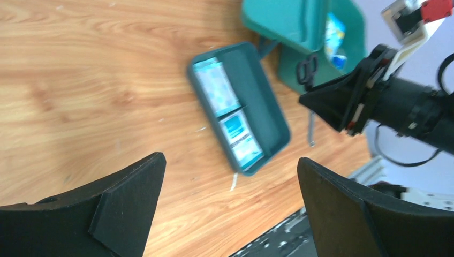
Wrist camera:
How far left or right of the fingertips is the scissors seen at (308,65) in meters?
=> Right by 0.10m.
How far must you still advance to be level with the scissors seen at (308,65) in meters?
=> About 0.20m.
